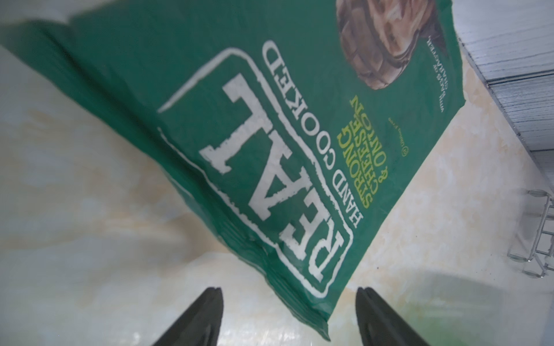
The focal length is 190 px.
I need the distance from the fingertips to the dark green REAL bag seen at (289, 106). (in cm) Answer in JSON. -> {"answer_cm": 9.0}
